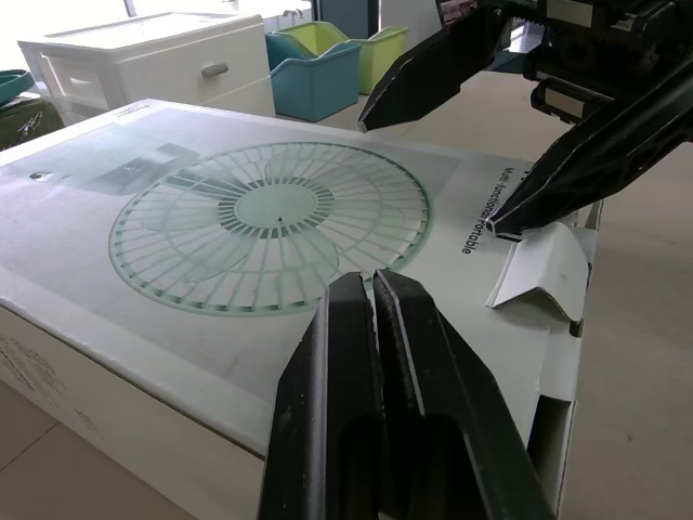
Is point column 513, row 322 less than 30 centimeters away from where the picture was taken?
yep
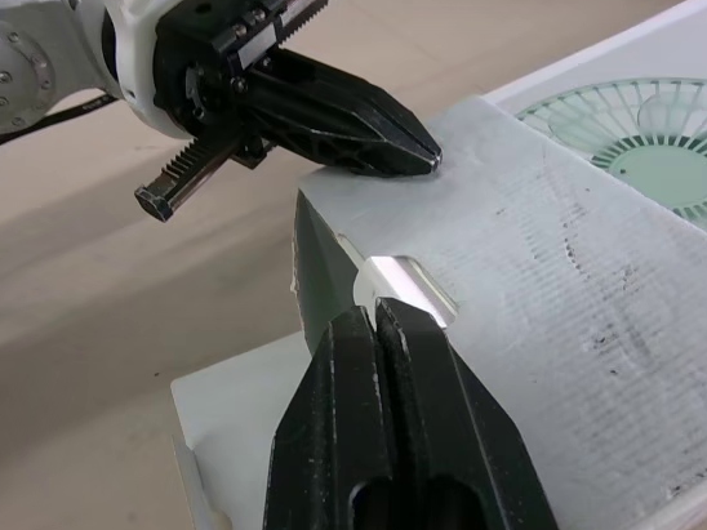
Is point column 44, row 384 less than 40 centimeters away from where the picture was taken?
yep
